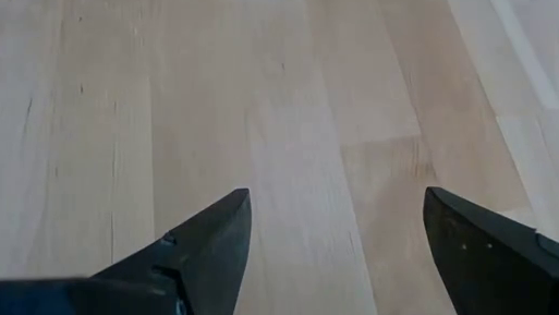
measured depth of the point at (349, 192) (mm):
175
measured depth of the point at (3, 105) (mm):
182
measured depth of the point at (484, 252) (mm):
73
measured depth of the point at (392, 64) (mm):
203
measured depth of the point at (352, 276) (mm):
161
measured depth of the point at (410, 203) (mm):
174
depth to the point at (149, 28) (mm):
203
point-to-point distance the point at (3, 105)–the point at (349, 192) (mm):
175
